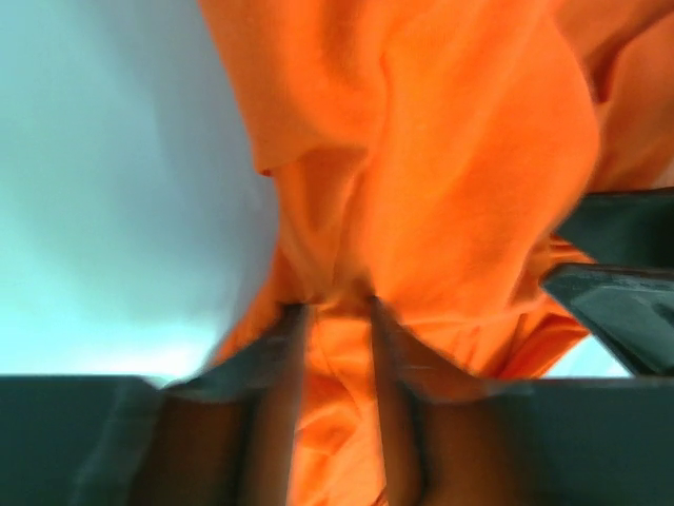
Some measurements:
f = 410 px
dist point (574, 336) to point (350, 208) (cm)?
20.4 centimetres

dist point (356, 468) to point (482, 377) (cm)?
22.6 centimetres

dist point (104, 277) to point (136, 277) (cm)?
0.8 centimetres

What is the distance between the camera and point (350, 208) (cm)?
12.0 centimetres

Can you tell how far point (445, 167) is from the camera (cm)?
13.0 centimetres

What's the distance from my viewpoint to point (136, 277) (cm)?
11.8 centimetres

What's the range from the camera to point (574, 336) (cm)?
25.3 centimetres

